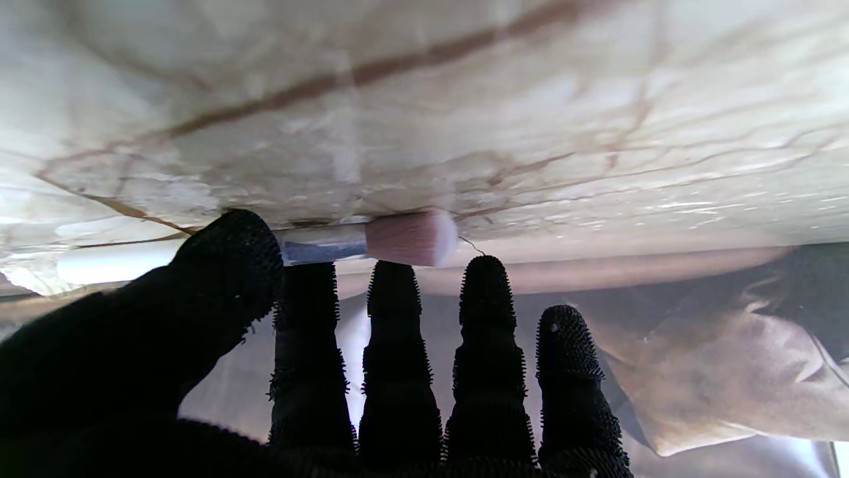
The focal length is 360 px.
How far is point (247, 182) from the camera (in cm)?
6.8
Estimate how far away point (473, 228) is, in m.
0.14
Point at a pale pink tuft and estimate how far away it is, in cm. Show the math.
Pixel: (411, 239)
Edges: (367, 244), (457, 235)
Span in pixels = √((457 − 367)² + (244 − 235)²) = 90 px
Actual span ≈ 2.7 cm
Depth = focal length × actual span ÷ span in pixels = 360 × 2.7 ÷ 90 = 10.8 cm
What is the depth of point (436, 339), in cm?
39.9
